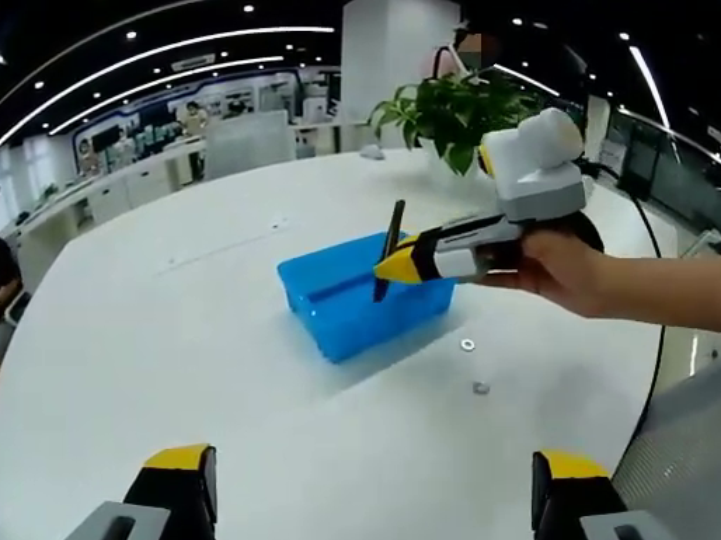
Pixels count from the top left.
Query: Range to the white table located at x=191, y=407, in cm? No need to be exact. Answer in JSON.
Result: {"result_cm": 22}
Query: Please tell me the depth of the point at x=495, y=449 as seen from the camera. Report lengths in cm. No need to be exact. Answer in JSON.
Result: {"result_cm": 19}
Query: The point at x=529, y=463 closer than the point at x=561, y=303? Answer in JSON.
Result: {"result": true}
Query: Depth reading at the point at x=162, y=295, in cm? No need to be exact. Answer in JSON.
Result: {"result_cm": 37}
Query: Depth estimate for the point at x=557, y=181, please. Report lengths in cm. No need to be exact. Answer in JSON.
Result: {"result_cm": 16}
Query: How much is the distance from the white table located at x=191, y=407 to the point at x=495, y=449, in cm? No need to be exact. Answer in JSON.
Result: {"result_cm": 27}
